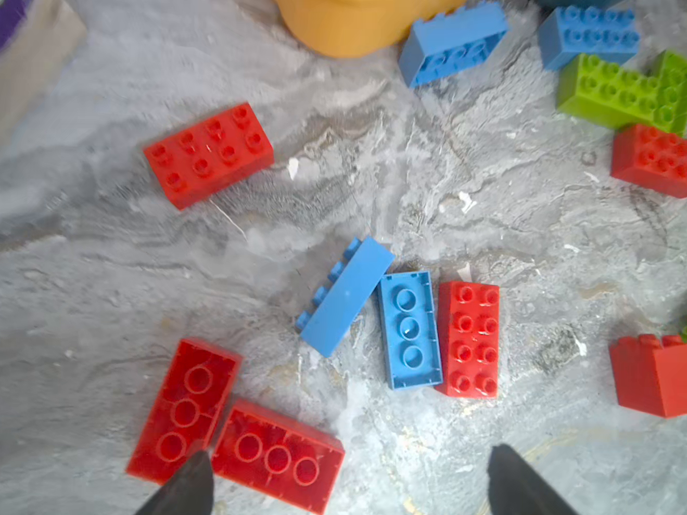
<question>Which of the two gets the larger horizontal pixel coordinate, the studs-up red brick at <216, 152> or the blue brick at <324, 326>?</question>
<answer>the blue brick</answer>
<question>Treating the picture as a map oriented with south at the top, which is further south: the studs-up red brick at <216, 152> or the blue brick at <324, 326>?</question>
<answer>the studs-up red brick</answer>
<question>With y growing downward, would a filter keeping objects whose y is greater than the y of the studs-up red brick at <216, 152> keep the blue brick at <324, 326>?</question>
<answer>yes</answer>
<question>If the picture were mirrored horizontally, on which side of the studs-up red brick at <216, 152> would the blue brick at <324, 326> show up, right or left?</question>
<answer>left</answer>
